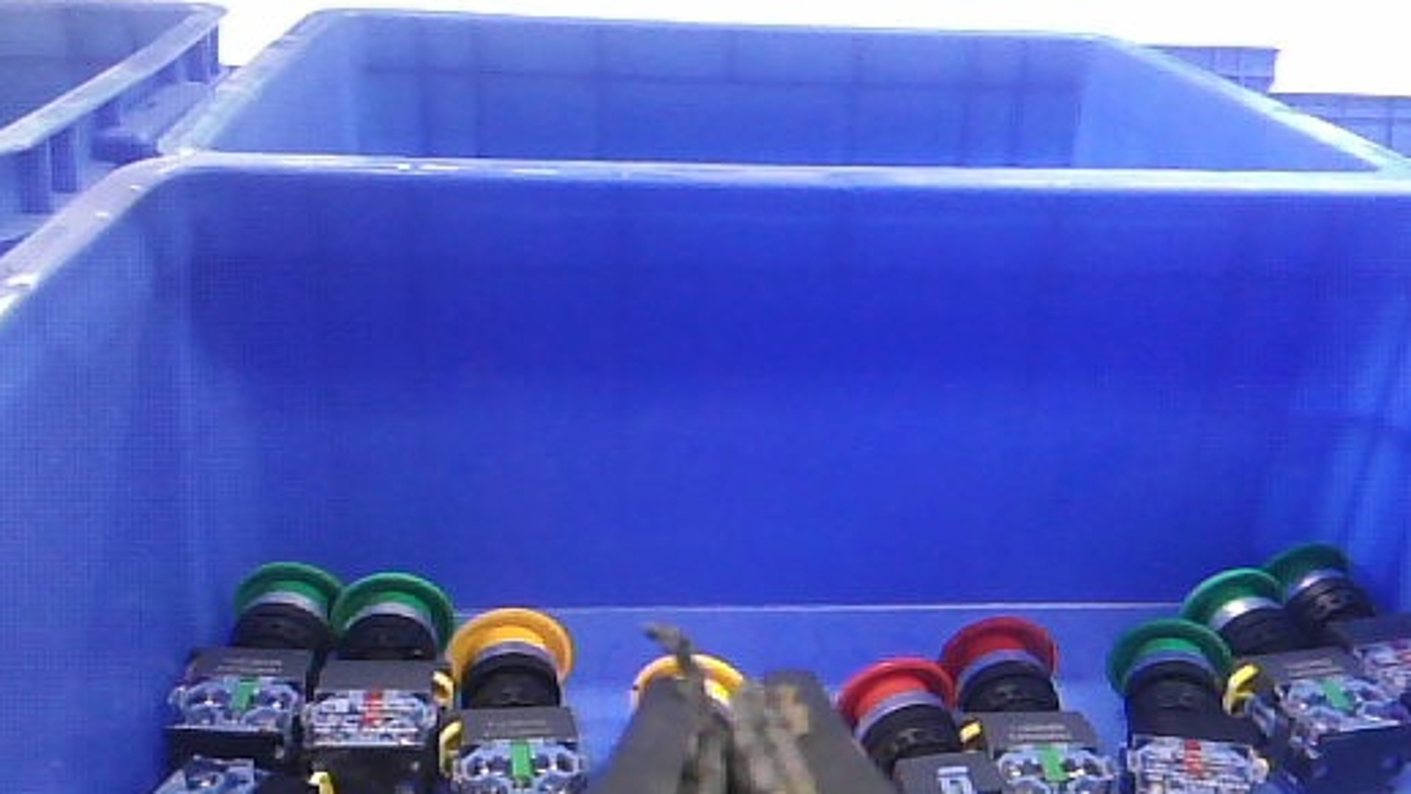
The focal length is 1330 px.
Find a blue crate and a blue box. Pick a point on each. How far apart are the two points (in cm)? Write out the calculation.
Blue crate: pixel (358, 83), depth: about 69.6 cm
Blue box: pixel (809, 416), depth: about 44.8 cm
Gap in the image plane: about 28.2 cm
Depth gap = 69.6 - 44.8 = 24.8 cm
Total distance = sqrt(gap in the image plane^2 + depth gap^2) = sqrt(28.2^2 + 24.8^2) = 37.6 cm
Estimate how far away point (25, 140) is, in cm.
42.4
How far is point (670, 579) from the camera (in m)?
0.471
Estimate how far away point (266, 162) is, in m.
0.401
